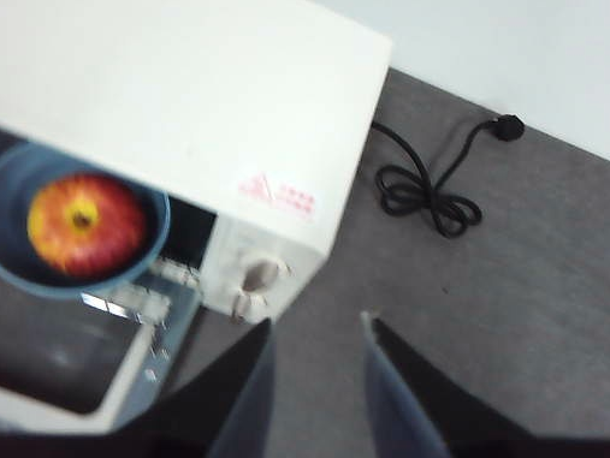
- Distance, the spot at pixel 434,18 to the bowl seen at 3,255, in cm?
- 51.6 centimeters
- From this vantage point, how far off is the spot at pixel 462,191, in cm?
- 65.6 centimeters
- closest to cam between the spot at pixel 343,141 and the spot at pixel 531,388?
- the spot at pixel 343,141
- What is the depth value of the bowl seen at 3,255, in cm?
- 35.7 centimeters
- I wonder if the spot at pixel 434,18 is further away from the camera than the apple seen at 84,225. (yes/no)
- yes
